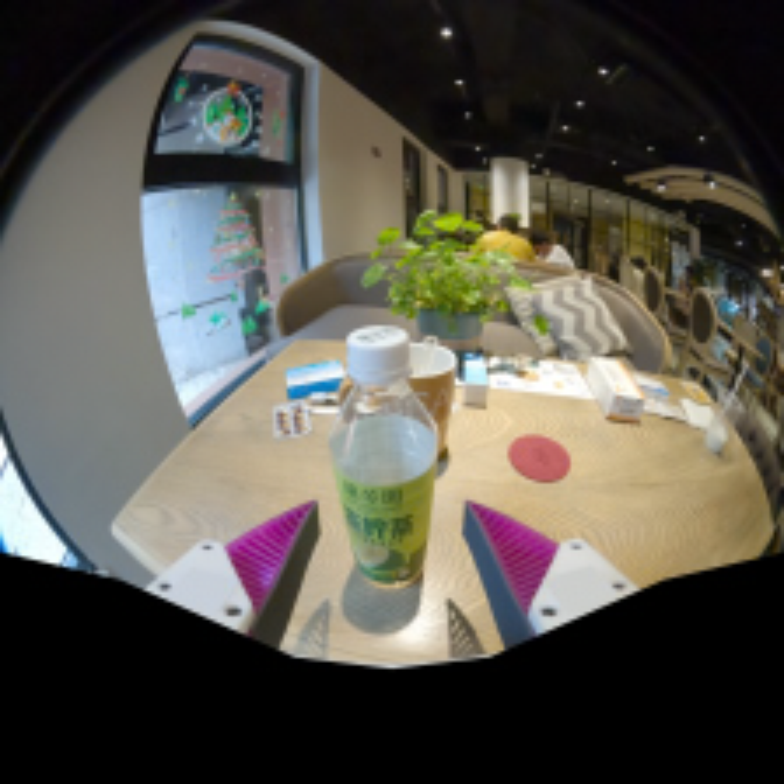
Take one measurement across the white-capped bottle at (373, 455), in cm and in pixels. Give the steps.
Physical span ~ 5.5 cm
Opposite edges: (334, 455), (435, 455)
Span in pixels = 435 - 334 = 101 px
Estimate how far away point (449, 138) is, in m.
3.616
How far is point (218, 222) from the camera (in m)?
1.024
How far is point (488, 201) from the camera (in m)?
5.217
